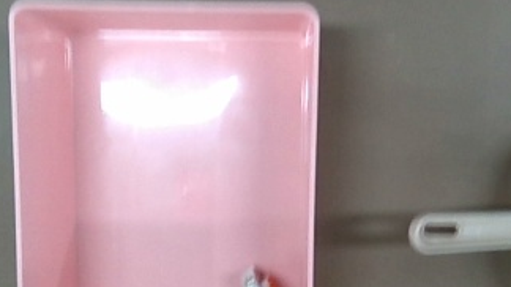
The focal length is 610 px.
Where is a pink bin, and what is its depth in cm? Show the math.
Pixel: (164, 115)
Endpoints: (16, 198), (312, 203)
Apparent size = √((312 − 16)² + (203 − 198)²) = 296 px
Real size ≈ 26.1 cm
Distance from the camera = focal length × real size / apparent size = 610 × 26.1 / 296 = 53.8 cm
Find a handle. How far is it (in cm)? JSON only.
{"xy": [437, 231], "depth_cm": 59.6}
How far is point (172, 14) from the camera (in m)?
0.50
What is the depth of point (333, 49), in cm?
57.9
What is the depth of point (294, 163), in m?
0.59
